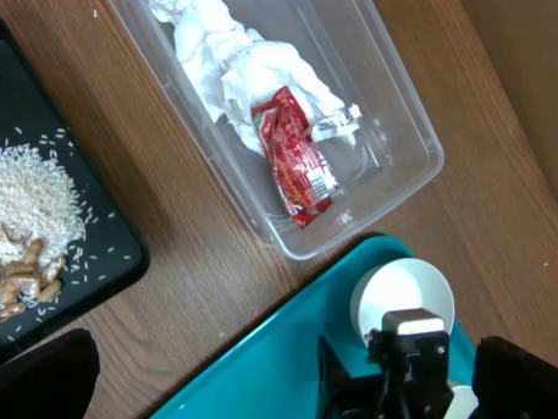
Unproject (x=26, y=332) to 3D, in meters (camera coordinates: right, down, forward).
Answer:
(-0.233, 0.114, 0.367)

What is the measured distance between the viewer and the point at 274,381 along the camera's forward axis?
0.430 m

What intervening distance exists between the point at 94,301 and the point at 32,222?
0.298ft

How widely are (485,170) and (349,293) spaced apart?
0.819ft

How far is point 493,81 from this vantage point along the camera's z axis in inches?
20.62

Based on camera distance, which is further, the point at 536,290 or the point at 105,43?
the point at 536,290

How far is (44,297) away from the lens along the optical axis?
1.194 ft

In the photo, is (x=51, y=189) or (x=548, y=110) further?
(x=548, y=110)

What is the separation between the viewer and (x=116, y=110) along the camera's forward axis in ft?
1.294

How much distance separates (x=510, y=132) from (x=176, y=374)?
20.32 inches

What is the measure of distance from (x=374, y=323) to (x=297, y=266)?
4.11 inches

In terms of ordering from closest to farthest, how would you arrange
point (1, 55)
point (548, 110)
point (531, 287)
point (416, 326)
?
point (416, 326) → point (1, 55) → point (548, 110) → point (531, 287)

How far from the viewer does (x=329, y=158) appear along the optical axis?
0.447 metres

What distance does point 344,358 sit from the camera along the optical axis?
454mm

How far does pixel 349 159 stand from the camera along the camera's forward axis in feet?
1.496

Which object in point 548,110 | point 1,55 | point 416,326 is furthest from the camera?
point 548,110

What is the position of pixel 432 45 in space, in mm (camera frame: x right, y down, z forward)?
(196, -208, 499)

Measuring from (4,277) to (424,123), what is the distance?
1.341 ft

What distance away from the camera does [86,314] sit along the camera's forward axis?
38.3 cm

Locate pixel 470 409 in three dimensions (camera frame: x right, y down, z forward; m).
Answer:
(0.197, 0.206, 0.399)

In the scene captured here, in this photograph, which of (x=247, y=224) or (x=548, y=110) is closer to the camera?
(x=247, y=224)

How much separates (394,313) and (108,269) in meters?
0.270

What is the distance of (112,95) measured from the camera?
39.3 cm
